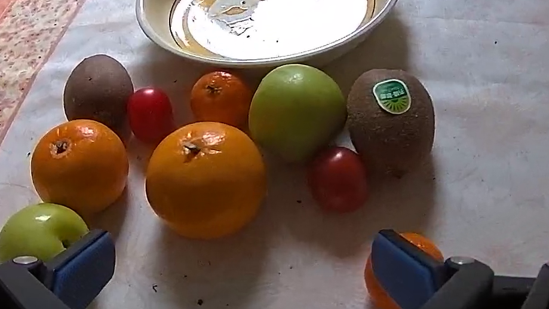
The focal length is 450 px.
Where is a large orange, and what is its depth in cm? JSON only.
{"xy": [205, 173], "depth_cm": 21.0}
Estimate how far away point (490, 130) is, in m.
0.244
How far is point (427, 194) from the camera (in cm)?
22.9
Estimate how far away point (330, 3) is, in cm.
33.2
